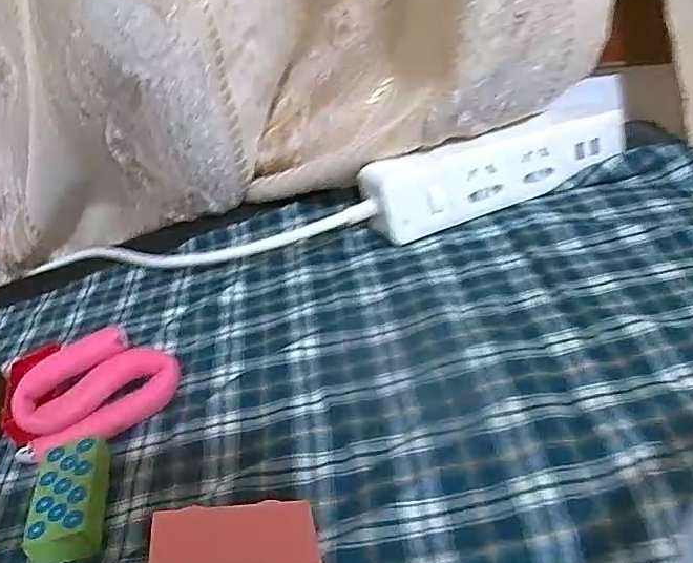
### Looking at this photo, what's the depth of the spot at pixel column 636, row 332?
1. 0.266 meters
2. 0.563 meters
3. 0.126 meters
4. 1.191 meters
1

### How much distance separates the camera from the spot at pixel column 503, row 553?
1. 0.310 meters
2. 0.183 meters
2

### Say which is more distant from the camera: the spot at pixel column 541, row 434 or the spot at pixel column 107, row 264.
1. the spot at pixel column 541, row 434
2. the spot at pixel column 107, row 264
2

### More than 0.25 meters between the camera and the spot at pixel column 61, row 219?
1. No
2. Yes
2

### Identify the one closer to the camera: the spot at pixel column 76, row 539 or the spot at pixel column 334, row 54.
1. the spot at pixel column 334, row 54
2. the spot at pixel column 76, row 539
2

